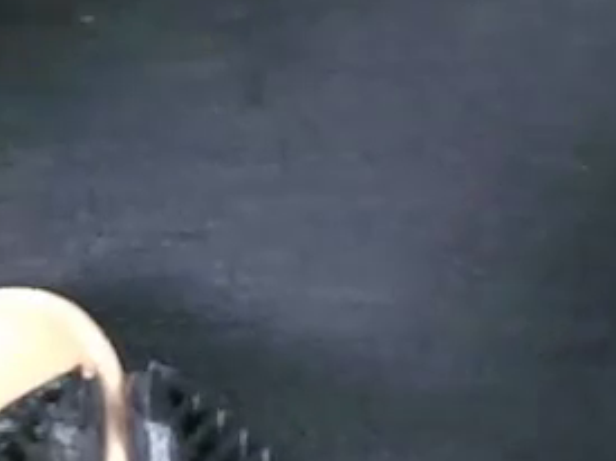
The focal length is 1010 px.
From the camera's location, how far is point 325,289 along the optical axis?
174mm

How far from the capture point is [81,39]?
153 mm

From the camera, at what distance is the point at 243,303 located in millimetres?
174

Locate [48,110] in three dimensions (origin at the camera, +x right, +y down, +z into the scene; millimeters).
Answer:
(-41, -19, 157)

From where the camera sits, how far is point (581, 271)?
0.18 metres

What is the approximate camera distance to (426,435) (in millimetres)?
189

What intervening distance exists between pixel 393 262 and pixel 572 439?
0.05 meters

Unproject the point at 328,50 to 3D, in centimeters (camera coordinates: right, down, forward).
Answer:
(0.3, -2.8, 15.9)

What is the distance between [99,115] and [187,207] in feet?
0.07

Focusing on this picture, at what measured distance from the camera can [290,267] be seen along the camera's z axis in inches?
6.78

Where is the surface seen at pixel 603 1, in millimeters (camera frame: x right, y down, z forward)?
(44, -34, 163)

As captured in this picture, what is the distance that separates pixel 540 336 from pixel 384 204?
3.8cm

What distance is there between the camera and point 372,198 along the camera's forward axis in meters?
0.17

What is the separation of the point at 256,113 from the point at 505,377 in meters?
0.07

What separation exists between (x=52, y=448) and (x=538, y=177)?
0.09 metres

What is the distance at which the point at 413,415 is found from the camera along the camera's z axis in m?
0.19

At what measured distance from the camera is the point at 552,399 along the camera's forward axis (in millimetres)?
189

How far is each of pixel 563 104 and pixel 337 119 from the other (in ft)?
0.12
